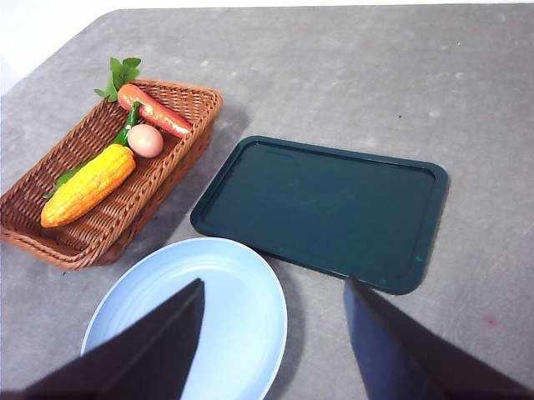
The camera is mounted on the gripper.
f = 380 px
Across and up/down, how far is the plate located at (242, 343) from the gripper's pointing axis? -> left 3 centimetres / down 18 centimetres
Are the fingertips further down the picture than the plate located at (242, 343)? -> no
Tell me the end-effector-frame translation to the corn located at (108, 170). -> left 21 centimetres / down 7 centimetres / forward 36 centimetres
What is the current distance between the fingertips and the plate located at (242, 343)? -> 25 centimetres
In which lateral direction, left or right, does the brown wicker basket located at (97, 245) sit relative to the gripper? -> left
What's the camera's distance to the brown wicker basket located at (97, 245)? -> 39 centimetres
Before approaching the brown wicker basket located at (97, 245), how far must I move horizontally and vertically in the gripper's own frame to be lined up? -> left 18 centimetres / down 11 centimetres
